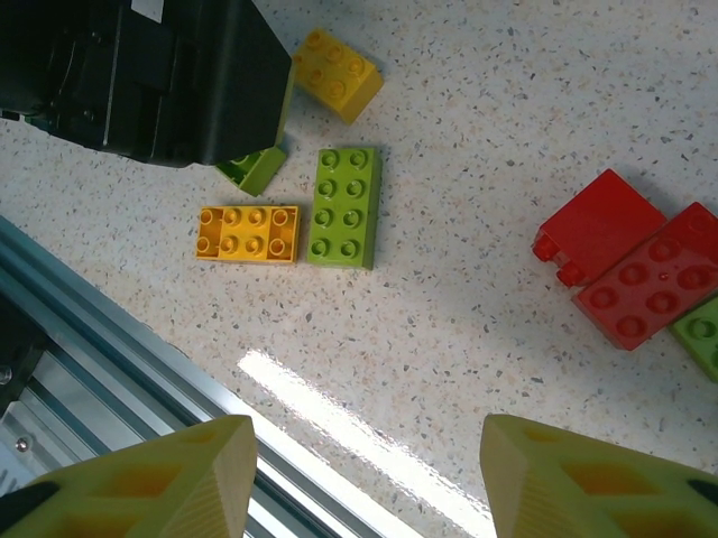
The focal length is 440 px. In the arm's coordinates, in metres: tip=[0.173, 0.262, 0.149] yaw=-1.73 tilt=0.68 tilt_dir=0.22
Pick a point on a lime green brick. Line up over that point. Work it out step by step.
Lime green brick: at (344, 213)
Going straight down, the gripper lands at: (445, 383)
Gap right in the image ≈ -0.045 m
Gap up in the image ≈ 0.087 m
Image right, in the arm's axes = (cos(yaw), sin(yaw)) = (cos(-1.73), sin(-1.73)) = (-0.159, -0.987)
Image up, in the arm's axes = (-sin(yaw), cos(yaw)) = (0.987, -0.159)
Move = gap right × image right + gap up × image up = -0.045 × (-0.159, -0.987) + 0.087 × (0.987, -0.159) = (0.093, 0.031) m
Goal = tip + move = (0.173, 0.262) + (0.093, 0.031) = (0.266, 0.293) m
Length of the move = √(0.093² + 0.031²) = 0.098 m
Already lined up (within 0.02 m)? 0.098 ≥ 0.02, so no
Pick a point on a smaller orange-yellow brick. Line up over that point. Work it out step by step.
Smaller orange-yellow brick: at (342, 79)
Going straight down, the gripper lands at: (445, 383)
Gap right in the image ≈ -0.047 m
Gap up in the image ≈ 0.165 m
Image right, in the arm's axes = (cos(yaw), sin(yaw)) = (cos(-1.73), sin(-1.73)) = (-0.159, -0.987)
Image up, in the arm's axes = (-sin(yaw), cos(yaw)) = (0.987, -0.159)
Move = gap right × image right + gap up × image up = -0.047 × (-0.159, -0.987) + 0.165 × (0.987, -0.159) = (0.170, 0.020) m
Goal = tip + move = (0.173, 0.262) + (0.170, 0.020) = (0.343, 0.282) m
Length of the move = √(0.170² + 0.020²) = 0.171 m
Already lined up (within 0.02 m)? 0.171 ≥ 0.02, so no
